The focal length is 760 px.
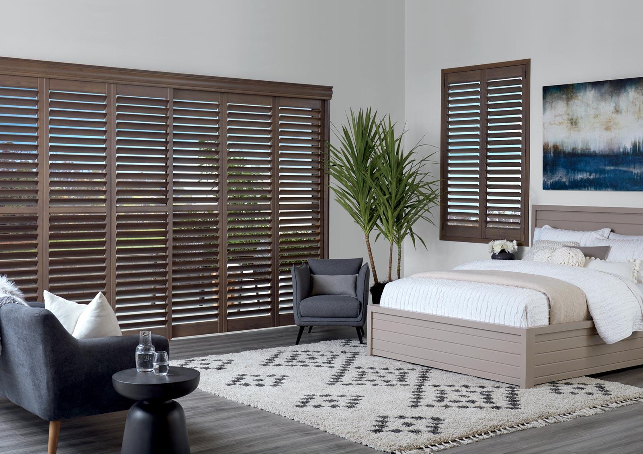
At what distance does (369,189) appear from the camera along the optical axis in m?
7.12

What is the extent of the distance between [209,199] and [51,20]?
6.36 feet

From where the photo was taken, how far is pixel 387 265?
804 cm

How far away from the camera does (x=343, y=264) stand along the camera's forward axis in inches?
257

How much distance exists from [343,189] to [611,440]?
155 inches

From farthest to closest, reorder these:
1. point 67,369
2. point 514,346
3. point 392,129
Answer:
point 392,129, point 514,346, point 67,369

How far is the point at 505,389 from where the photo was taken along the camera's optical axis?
475cm

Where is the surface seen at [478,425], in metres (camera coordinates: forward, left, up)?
(3.96, -0.82, -1.03)

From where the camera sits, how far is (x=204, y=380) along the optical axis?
5012mm

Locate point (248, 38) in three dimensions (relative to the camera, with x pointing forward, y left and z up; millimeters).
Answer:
(6969, 668, 1727)

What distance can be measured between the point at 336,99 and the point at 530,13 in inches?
77.9

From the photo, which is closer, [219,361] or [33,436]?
[33,436]

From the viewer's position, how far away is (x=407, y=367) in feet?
17.8

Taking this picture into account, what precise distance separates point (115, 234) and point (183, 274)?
70 centimetres

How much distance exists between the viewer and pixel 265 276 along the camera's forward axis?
23.3 feet

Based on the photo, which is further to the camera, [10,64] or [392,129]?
[392,129]

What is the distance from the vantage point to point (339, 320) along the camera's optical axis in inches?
241

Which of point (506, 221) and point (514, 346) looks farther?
point (506, 221)

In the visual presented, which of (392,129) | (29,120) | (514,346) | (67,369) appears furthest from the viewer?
(392,129)

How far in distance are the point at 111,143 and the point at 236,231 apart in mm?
1387

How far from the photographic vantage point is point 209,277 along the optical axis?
6.76m

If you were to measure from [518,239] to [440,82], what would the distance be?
184 centimetres

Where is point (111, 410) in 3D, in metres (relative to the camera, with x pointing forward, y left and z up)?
(3.74, 1.03, -0.90)
